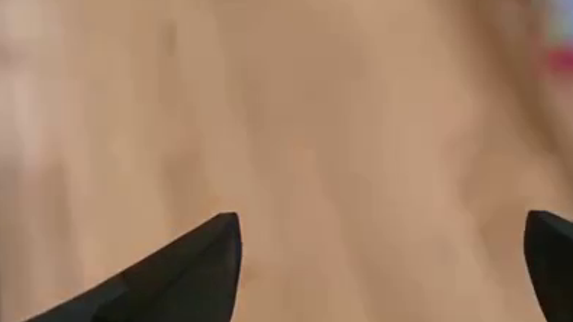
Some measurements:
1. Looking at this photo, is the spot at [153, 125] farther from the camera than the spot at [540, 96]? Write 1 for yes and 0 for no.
1
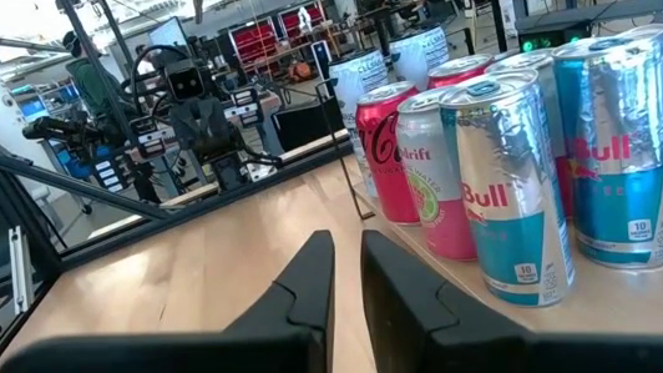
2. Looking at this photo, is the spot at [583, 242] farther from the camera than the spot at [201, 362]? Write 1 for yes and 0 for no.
1
